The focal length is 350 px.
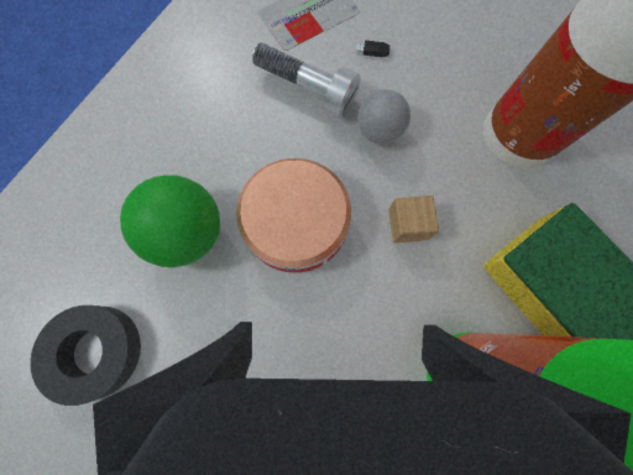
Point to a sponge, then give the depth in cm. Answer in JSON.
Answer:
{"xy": [568, 277], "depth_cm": 23.9}

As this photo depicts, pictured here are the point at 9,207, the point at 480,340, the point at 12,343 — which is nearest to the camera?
the point at 480,340

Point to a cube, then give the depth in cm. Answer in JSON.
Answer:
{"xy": [413, 219], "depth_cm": 25.8}

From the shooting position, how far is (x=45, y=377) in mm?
241

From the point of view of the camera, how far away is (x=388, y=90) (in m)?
0.273

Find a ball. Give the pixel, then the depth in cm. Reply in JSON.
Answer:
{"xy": [169, 220], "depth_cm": 22.2}

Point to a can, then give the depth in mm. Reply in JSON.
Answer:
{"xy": [293, 214], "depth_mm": 253}

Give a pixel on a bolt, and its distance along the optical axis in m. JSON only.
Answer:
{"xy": [310, 78], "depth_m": 0.290}

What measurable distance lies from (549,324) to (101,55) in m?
1.631

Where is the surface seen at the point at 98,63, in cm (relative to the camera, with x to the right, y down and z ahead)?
(-81.8, -65.2, 130.7)

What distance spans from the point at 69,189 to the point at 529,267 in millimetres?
365

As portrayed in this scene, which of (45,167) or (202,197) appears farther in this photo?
(45,167)

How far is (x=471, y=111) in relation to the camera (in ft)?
1.027

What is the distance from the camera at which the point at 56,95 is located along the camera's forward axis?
4.178 feet

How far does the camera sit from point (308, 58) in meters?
0.327

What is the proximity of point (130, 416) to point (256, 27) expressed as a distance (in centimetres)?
35.7

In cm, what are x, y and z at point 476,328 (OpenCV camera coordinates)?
(12.3, 7.0, 26.7)

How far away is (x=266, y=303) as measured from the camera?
0.891ft

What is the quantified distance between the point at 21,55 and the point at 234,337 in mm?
1768

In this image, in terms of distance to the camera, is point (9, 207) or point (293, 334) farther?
point (9, 207)

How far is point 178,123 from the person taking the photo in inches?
12.21

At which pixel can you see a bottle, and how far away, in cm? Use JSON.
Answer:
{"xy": [566, 85], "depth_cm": 21.6}

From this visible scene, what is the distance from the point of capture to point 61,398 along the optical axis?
0.237 metres
